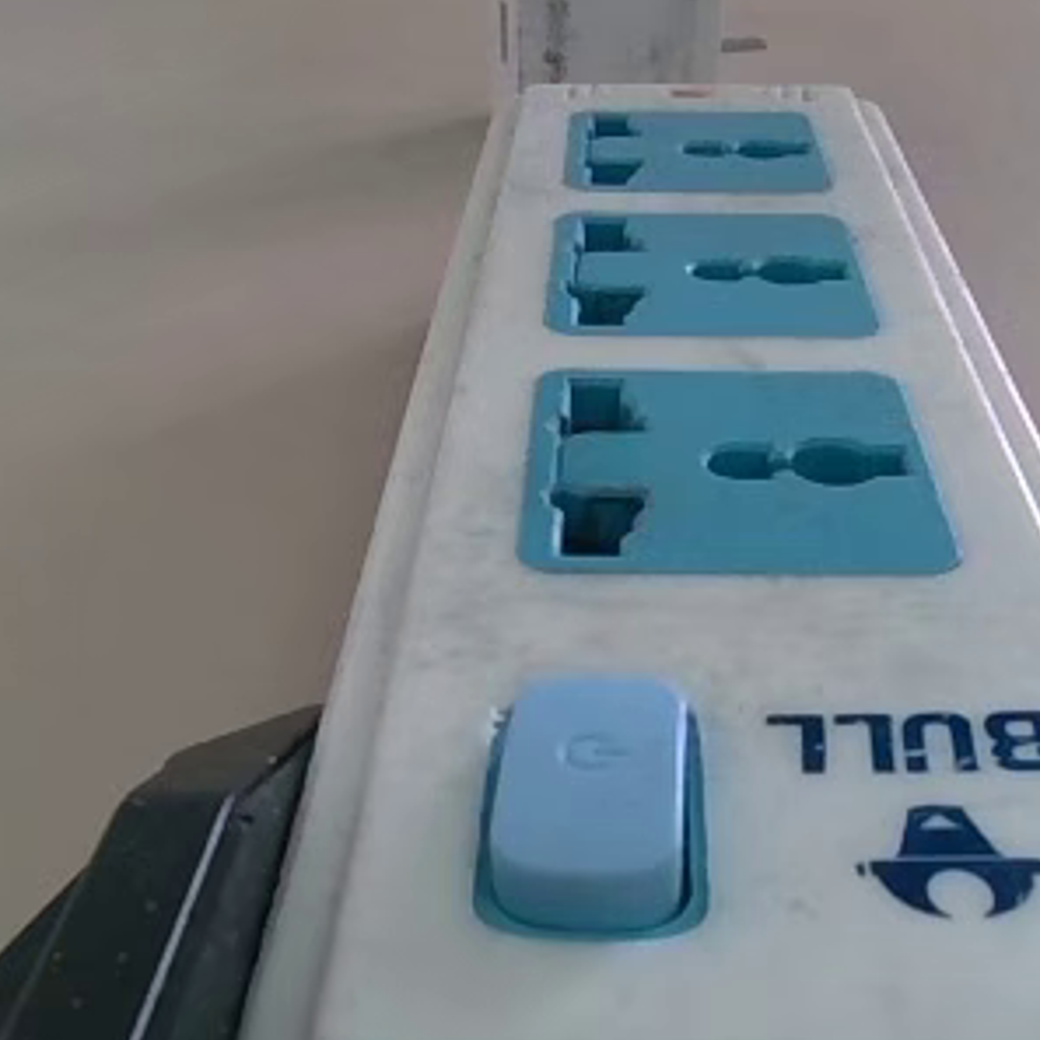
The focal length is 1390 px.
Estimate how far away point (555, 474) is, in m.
0.112
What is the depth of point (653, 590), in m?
0.097
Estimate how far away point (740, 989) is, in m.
0.070
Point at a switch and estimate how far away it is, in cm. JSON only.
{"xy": [586, 838], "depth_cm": 7.4}
